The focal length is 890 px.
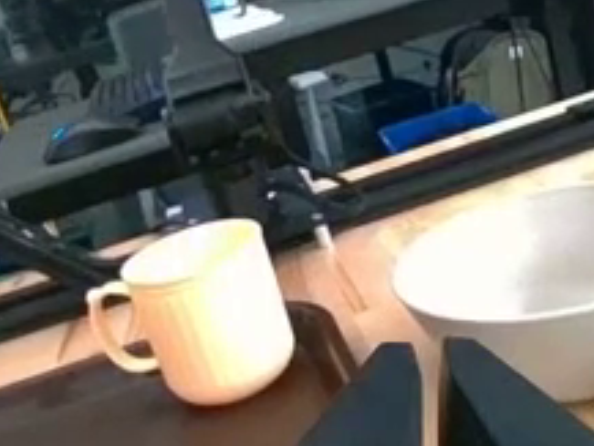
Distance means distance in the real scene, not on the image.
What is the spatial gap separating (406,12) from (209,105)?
0.459 metres

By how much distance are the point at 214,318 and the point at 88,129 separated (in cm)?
68.5

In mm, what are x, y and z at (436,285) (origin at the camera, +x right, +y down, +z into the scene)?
(82, 37, 515)

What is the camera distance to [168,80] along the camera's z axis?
0.734 m

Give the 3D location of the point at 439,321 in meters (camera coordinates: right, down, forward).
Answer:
(0.069, 0.047, 0.426)

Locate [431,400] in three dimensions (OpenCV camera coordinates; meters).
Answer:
(0.013, 0.017, 0.087)

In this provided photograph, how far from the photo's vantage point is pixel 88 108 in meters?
1.327

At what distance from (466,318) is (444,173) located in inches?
16.73

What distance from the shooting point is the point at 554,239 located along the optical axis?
54.1 cm

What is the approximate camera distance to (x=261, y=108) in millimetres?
737

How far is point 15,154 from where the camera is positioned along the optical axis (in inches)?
49.07

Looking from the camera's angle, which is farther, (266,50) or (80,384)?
(266,50)

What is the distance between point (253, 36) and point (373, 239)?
482mm

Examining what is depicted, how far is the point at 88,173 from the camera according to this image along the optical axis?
1.072m

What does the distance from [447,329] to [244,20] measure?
96.0 centimetres

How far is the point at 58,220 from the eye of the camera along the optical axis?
1.103 m

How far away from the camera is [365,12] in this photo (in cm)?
109.8

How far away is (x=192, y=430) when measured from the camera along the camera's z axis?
1.702 ft

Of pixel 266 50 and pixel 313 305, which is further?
pixel 266 50

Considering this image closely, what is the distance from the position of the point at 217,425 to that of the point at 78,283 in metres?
0.307
